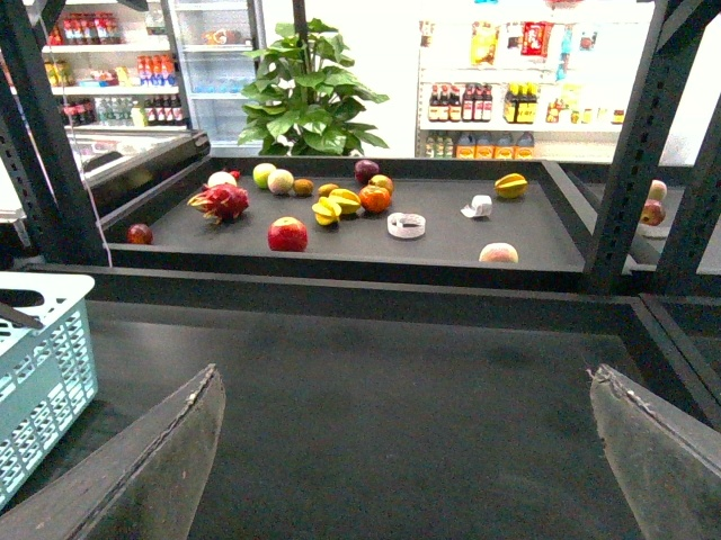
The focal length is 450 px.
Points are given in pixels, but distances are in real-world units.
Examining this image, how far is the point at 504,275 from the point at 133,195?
101.3 cm

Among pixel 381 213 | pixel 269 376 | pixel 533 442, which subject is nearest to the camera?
pixel 533 442

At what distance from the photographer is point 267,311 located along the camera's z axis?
868mm

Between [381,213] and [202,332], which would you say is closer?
[202,332]

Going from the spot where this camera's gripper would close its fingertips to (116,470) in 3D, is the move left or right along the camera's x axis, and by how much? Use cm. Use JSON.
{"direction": "left", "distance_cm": 4.5}

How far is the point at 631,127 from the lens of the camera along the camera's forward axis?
2.136 feet

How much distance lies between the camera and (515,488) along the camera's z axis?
0.547 m

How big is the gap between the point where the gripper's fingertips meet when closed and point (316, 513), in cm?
50.1

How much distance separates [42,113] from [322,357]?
0.665 metres

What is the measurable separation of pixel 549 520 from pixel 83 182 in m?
1.015

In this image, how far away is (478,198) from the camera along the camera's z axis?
1.241m

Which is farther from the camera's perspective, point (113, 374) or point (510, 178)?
point (510, 178)

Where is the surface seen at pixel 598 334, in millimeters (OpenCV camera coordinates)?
(417, 105, 784)

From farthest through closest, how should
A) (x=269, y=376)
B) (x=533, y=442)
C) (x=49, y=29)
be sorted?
(x=49, y=29)
(x=269, y=376)
(x=533, y=442)

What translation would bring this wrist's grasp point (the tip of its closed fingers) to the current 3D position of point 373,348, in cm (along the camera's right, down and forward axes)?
(1.3, 10.3, 67.1)

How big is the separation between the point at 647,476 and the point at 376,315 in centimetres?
75.9

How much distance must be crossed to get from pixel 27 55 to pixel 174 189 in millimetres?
615

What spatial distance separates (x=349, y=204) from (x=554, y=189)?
59.0 cm

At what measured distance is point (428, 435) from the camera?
616mm

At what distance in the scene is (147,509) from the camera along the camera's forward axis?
71 millimetres

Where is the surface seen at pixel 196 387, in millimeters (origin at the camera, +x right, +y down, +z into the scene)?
(-32, 22, 88)

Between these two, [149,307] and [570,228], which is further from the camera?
[570,228]

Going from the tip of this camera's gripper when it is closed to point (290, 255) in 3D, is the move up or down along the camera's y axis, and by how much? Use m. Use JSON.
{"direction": "up", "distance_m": 0.062}

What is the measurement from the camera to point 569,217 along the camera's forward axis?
44.89 inches

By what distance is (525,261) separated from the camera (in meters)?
1.020

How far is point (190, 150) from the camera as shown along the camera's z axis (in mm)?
1511

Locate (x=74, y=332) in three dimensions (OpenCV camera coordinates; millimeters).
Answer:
(-379, 76, 588)
